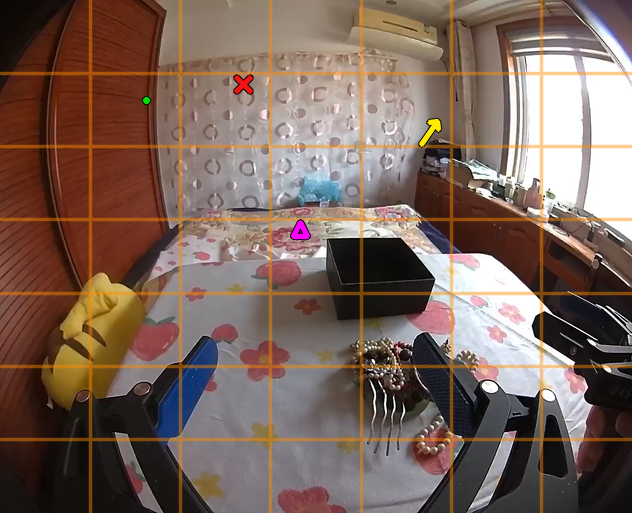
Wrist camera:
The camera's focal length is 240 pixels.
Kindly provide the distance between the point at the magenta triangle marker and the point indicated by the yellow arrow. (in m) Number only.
1.87

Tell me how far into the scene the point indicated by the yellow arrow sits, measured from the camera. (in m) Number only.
1.85

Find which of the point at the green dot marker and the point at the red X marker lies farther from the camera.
point at the red X marker

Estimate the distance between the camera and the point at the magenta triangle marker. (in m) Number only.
1.29

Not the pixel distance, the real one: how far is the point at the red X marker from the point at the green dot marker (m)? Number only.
1.07

